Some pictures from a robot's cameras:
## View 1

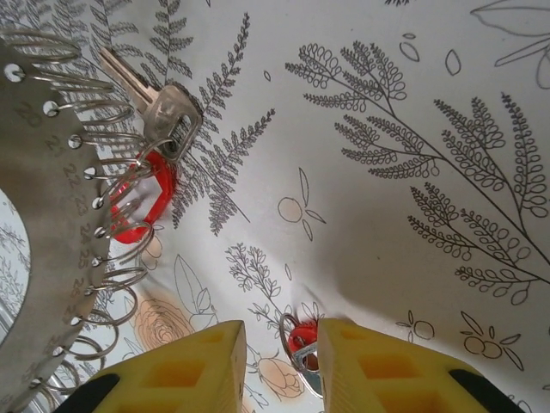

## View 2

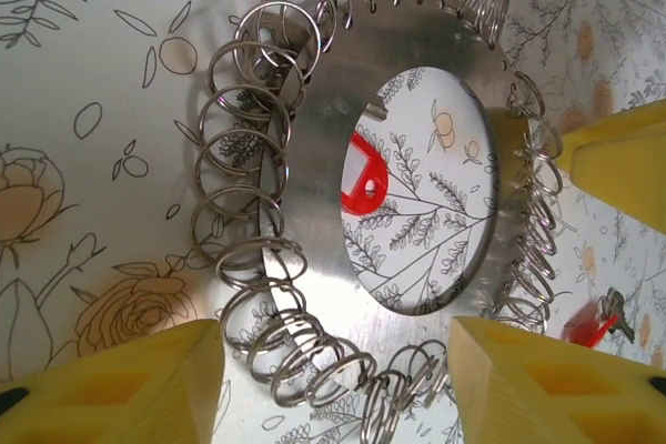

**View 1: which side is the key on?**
left

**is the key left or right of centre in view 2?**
right

